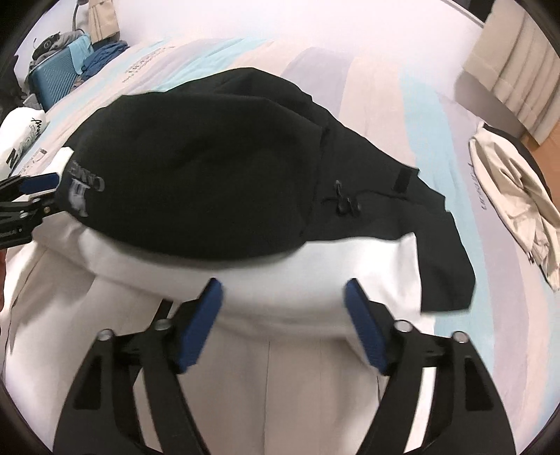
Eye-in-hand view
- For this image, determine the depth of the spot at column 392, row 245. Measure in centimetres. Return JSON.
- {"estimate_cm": 14}
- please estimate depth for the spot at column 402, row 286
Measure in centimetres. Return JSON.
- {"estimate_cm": 12}
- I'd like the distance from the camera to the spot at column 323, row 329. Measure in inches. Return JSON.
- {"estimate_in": 5}
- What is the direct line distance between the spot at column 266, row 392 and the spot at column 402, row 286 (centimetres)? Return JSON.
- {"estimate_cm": 11}
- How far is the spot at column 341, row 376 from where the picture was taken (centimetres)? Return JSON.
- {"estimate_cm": 12}
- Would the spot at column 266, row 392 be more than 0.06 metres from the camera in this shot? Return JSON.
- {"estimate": true}
